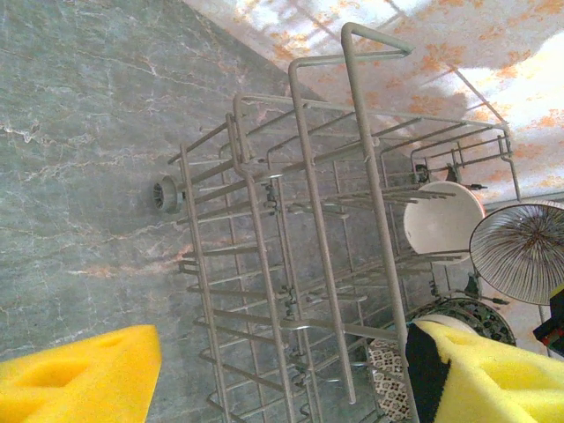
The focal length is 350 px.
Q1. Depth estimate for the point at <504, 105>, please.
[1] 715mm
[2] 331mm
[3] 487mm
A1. 3

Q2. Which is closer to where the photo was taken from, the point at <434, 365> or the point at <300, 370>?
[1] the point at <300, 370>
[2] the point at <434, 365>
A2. 2

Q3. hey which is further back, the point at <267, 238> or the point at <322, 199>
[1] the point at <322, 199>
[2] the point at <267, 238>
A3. 1

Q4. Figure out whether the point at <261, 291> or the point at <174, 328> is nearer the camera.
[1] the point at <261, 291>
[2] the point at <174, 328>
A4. 2

